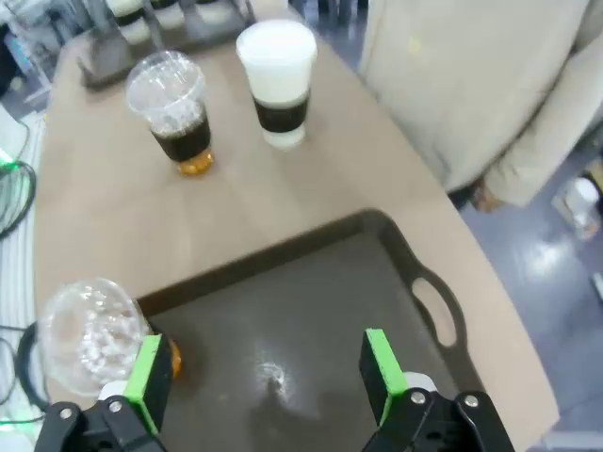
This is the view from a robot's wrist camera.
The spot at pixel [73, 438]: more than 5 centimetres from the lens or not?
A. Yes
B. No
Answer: A.
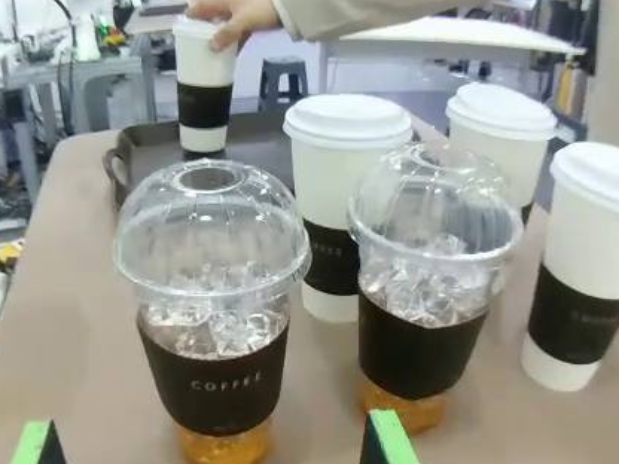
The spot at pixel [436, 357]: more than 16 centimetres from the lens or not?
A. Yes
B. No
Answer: A.
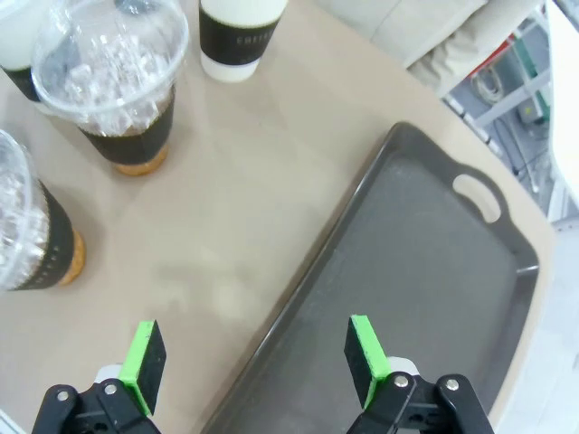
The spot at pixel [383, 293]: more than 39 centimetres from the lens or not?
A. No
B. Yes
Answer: A.
